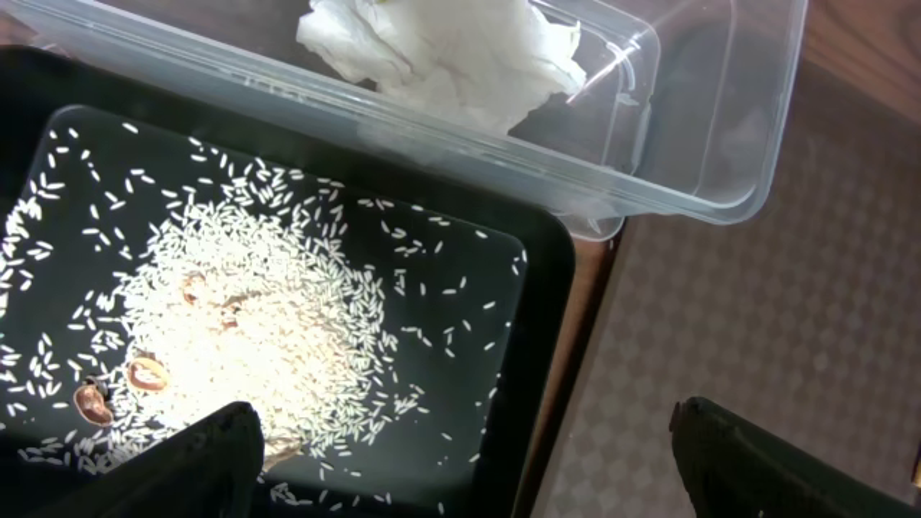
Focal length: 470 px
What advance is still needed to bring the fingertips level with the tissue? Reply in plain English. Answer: Looks like 0.185m.
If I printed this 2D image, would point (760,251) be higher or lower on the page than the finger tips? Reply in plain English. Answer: Point (760,251) is higher in the 2D image.
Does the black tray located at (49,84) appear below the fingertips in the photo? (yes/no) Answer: No.
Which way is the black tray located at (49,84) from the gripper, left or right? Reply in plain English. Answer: Looks like left.
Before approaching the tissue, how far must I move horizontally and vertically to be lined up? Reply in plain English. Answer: Jog 0.003m to the right and 0.060m up.
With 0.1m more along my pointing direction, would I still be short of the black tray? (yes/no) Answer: Yes.
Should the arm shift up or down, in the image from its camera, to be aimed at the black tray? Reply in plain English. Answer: Nudge it up.
